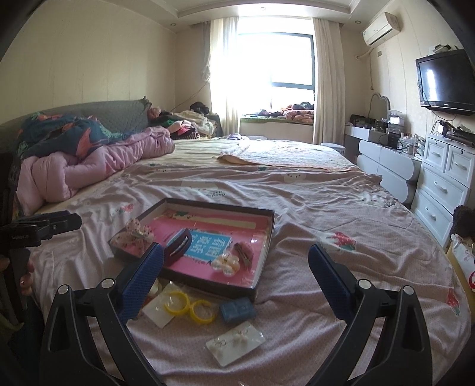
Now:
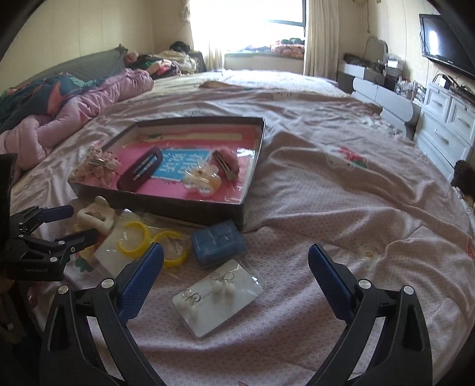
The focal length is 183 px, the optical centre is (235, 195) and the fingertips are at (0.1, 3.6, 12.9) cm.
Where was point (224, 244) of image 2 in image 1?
[242, 312]
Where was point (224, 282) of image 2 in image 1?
[241, 334]
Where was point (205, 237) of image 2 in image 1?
[230, 307]
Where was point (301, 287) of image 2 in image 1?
[290, 339]
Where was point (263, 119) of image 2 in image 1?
[274, 211]
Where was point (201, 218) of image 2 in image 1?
[225, 292]
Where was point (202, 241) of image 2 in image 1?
[228, 309]
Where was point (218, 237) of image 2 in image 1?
[239, 307]
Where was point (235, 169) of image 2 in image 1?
[250, 257]
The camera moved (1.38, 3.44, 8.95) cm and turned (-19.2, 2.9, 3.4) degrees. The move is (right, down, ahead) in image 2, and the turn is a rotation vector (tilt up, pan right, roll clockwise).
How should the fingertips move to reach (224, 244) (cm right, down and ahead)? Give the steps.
Match in image 1: (242, 312)
Lens distortion: too large to triangulate
Estimated depth ≈ 14.8 cm
Right of the camera = (x - centre x) × depth / focal length = (224 - 235) × 14.8 / 183 = -0.9 cm
Down from the camera = (y - centre y) × depth / focal length = (244 - 195) × 14.8 / 183 = 4.0 cm
From the fingertips = (right, down, depth) - fingertips = (-0.9, 4.0, 14.8) - (0.1, 3.6, 12.9) = (-1.0, 0.4, 1.9) cm
Between the fingers? no
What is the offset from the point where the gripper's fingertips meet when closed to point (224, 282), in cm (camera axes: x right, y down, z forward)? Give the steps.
Match in image 1: (241, 334)
Lens distortion: too large to triangulate
Estimated depth ≈ 13.1 cm
Right of the camera ≈ -0.8 cm
Down from the camera ≈ 6.8 cm
From the fingertips = (right, down, depth) - fingertips = (-0.8, 6.8, 13.1) - (0.1, 3.6, 12.9) = (-0.9, 3.2, 0.2) cm
Between the fingers? no
